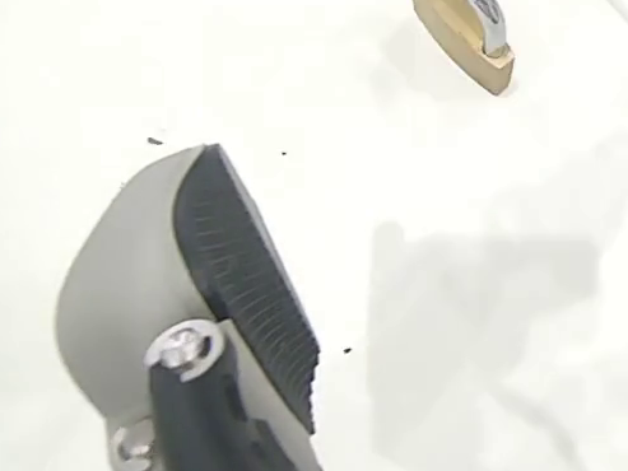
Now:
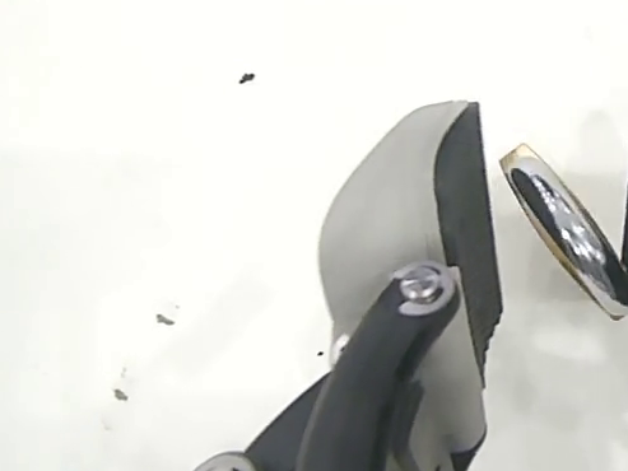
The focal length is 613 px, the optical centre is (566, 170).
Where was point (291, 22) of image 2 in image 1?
out of view
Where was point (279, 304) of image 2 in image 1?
[244, 122]
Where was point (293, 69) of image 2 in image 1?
out of view
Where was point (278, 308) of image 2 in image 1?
[244, 125]
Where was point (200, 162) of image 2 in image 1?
[172, 22]
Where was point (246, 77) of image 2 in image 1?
out of view
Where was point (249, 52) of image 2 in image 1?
out of view
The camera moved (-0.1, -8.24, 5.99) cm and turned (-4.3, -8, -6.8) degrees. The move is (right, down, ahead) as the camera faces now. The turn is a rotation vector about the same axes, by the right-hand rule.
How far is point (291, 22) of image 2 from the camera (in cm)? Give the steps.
Match in image 1: out of view, so can't triangulate
Depth ≈ 17.0 cm
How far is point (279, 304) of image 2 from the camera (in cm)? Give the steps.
Match in image 1: (244, 122)
Lens distortion: small
Without the rotation = (244, 122) rotated by (4.3, 8, 6.8) degrees = (354, 48)
Shift in y = 48 - 304 = -256 px
Pixels from centre = 48 - 170 = -122 px
Depth = (focal length * move down - pixels from centre * move ahead) / shift = (613 * (-8.24) - (-122) * 5.99) / (-256) = (-5051.12 - (-730.78)) / (-256) = -4320.34 / (-256) = 16.9 cm
